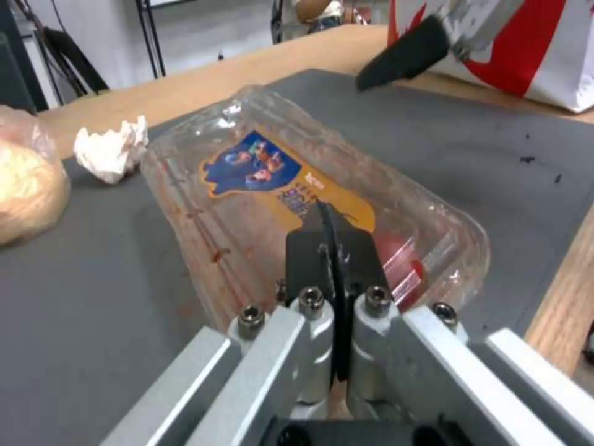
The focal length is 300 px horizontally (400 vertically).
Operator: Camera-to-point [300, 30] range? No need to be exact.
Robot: 199 cm or so.
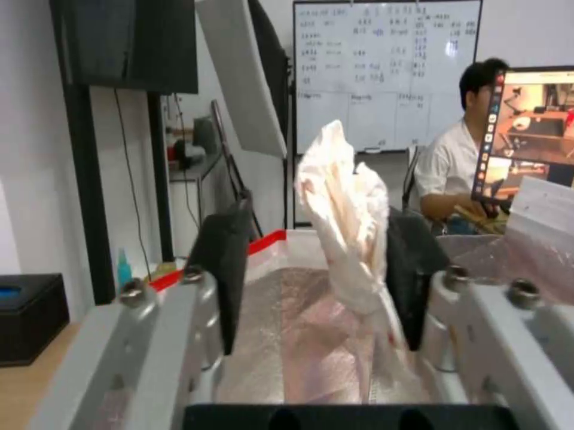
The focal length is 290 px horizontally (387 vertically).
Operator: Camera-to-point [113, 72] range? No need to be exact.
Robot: 71 cm or so.
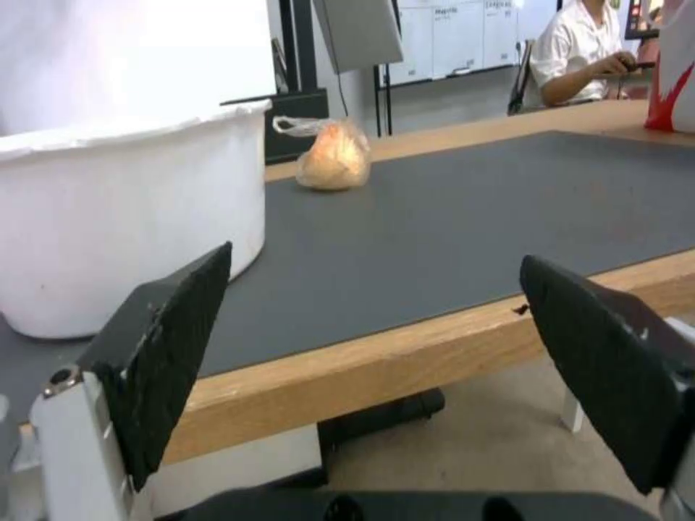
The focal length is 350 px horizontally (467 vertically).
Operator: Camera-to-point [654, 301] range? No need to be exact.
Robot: 21 cm or so.
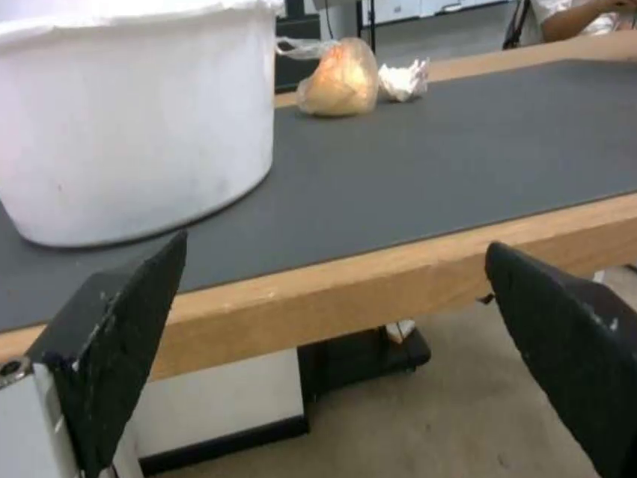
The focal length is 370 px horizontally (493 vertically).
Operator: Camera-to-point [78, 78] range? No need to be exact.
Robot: 17 cm or so.
